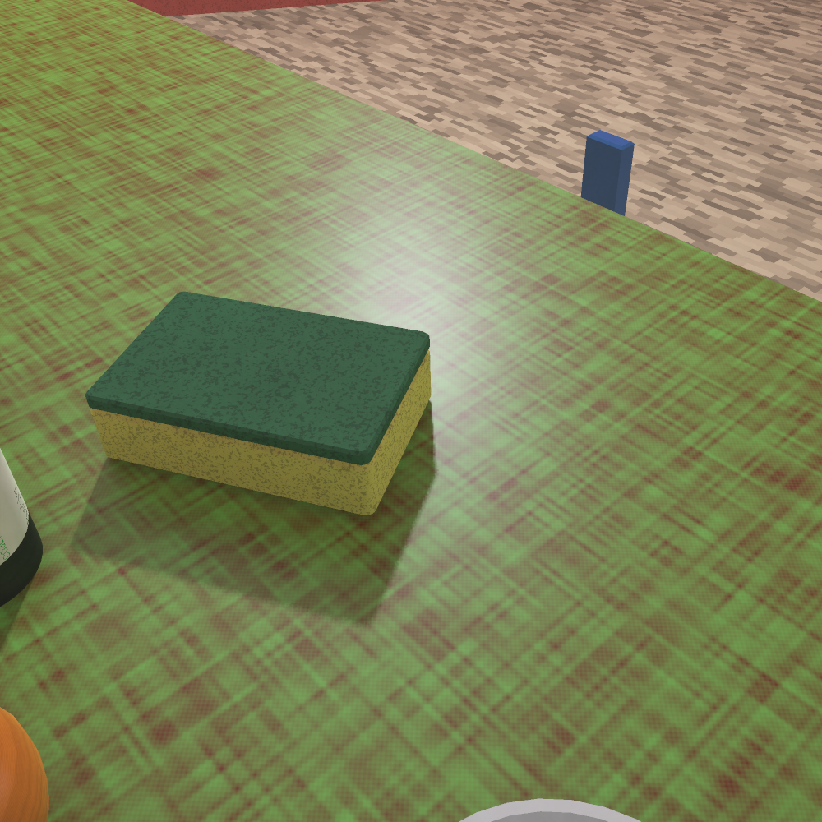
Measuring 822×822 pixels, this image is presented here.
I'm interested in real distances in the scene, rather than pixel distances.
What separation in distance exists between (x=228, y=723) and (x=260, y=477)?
0.280ft

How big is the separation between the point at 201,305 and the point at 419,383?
3.57 inches

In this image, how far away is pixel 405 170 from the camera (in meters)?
0.492

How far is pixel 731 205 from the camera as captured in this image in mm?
1780

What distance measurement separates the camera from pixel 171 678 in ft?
0.850

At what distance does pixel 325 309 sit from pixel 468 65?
2.174m

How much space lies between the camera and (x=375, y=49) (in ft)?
8.177

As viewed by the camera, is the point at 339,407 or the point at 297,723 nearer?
the point at 297,723

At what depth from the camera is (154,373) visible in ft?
1.037

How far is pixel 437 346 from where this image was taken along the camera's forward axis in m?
0.373

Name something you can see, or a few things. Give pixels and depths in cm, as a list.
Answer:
- sponge [266,399]: 30.3 cm

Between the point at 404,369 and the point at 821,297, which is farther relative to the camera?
the point at 821,297

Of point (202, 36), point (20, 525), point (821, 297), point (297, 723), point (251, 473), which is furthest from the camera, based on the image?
point (821, 297)

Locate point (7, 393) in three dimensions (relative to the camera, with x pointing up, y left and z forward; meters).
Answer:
(0.007, 0.159, 0.359)

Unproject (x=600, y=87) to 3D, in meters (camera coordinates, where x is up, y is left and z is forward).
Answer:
(0.797, -0.467, 2.243)

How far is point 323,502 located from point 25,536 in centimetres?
9.3

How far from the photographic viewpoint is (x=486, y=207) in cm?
45.8

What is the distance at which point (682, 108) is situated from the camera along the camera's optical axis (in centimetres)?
213.1
